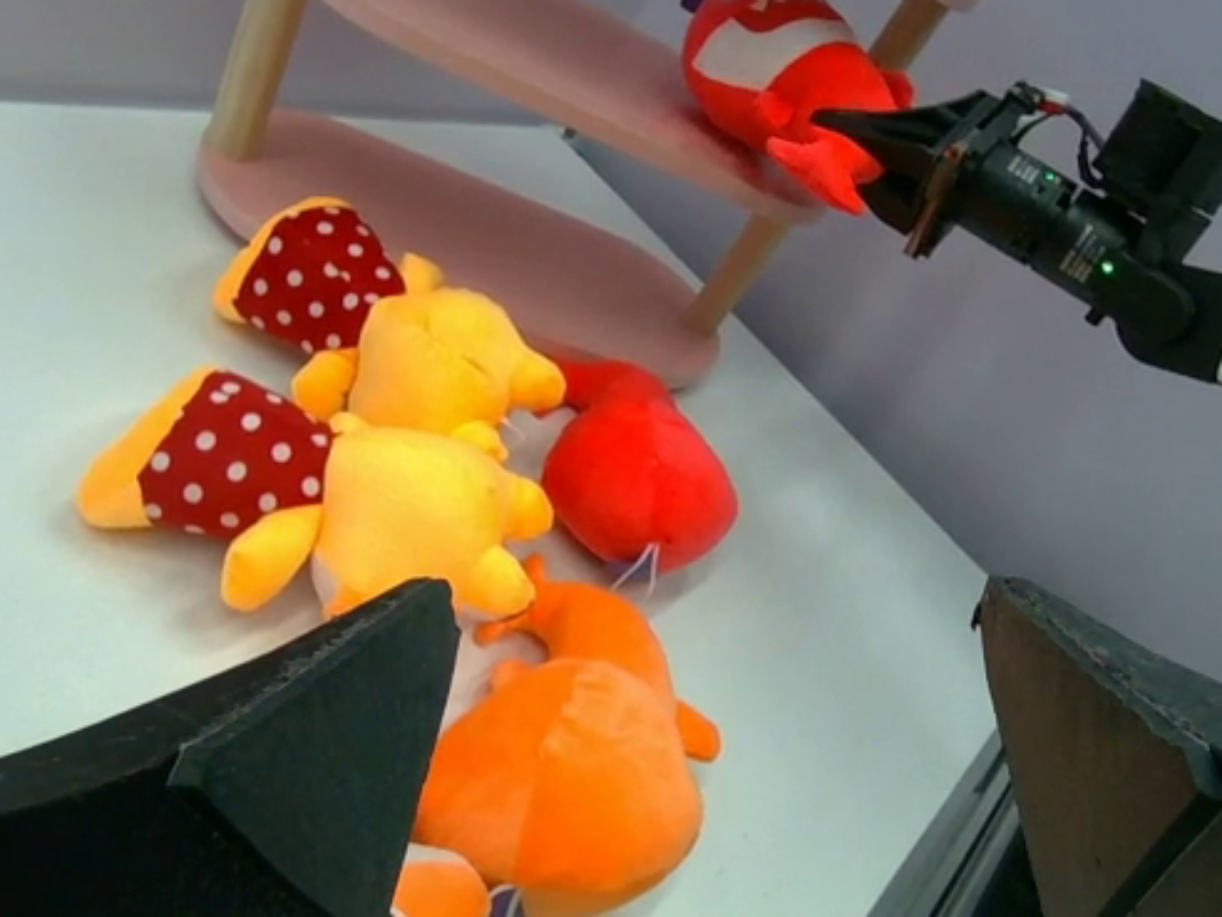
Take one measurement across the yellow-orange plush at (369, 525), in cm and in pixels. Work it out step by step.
Physical size ~ 19.0 cm
Endpoints: (100, 455), (520, 564)
Size in the image = sqrt((520 - 100)**2 + (564 - 455)**2) = 434 px
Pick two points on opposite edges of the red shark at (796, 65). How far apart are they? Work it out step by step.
Physical size ~ 9.5 cm
Endpoints: (744, 143), (833, 11)
Size in the image = sqrt((833 - 744)**2 + (143 - 11)**2) = 159 px
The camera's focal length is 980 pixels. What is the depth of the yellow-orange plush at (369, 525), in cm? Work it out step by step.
Distance from the camera = focal length * physical size / size in the image = 980 * 19.0 / 434 = 42.9 cm
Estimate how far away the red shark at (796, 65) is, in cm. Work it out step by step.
Distance from the camera = focal length * physical size / size in the image = 980 * 9.5 / 159 = 58.6 cm
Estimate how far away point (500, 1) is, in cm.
60.4
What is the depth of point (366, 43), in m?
0.758
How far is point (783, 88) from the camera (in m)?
0.585
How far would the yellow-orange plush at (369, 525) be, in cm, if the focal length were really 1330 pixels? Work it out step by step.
Distance from the camera = focal length * physical size / size in the image = 1330 * 19.0 / 434 = 58.2 cm
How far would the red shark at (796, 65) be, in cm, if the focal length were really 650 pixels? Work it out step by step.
Distance from the camera = focal length * physical size / size in the image = 650 * 9.5 / 159 = 38.8 cm
